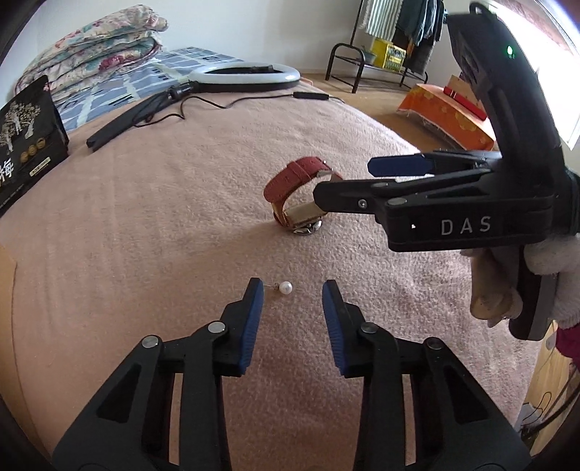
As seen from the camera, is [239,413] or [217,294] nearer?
[239,413]

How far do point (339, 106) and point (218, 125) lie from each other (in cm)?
22.7

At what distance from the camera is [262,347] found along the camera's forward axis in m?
0.118

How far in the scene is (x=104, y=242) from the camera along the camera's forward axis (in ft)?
0.452

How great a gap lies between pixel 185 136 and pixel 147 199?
0.112m

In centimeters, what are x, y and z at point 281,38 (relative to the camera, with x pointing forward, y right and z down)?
(124.5, -7.2, -145.6)

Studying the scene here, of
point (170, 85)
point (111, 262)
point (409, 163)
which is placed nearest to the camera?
point (111, 262)

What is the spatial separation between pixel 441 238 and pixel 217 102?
0.363 m

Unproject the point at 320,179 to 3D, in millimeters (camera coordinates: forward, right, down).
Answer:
(214, 29, -48)

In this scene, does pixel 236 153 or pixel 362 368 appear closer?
pixel 362 368

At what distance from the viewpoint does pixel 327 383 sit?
0.356 ft

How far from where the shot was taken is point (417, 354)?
0.062m

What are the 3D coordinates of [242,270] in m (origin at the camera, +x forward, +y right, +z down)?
(0.146, -0.033, 0.028)

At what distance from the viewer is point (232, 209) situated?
177 mm

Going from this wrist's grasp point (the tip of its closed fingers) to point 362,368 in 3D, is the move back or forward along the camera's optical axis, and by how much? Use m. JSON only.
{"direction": "back", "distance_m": 0.069}

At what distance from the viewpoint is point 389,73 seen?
1.950m

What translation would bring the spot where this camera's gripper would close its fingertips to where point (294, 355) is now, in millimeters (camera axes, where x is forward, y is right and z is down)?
(-13, 2, 41)

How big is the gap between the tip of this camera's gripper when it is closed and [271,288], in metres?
0.017

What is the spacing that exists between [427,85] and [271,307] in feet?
5.859

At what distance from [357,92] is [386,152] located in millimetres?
1583

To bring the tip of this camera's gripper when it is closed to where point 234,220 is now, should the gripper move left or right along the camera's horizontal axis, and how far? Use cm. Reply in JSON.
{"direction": "left", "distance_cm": 4.4}

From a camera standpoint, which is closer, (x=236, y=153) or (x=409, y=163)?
(x=409, y=163)

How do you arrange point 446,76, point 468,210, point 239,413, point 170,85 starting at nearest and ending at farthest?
1. point 468,210
2. point 239,413
3. point 170,85
4. point 446,76

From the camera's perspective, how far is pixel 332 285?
10.5cm

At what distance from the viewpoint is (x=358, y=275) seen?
0.157m

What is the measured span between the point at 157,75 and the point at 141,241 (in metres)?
0.657

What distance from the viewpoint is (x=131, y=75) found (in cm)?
51.1
